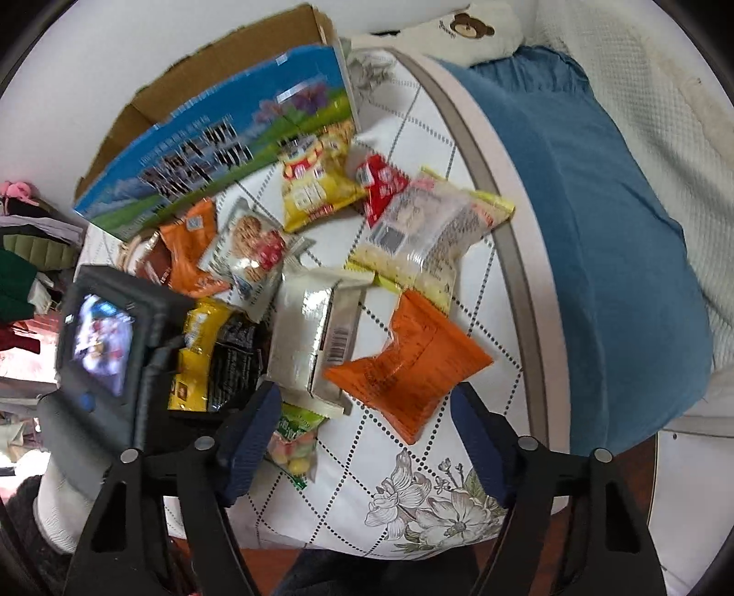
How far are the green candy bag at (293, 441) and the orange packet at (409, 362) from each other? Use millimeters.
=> 117 millimetres.
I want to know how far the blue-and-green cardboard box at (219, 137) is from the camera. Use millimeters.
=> 202 millimetres.
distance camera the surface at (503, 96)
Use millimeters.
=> 239 millimetres.
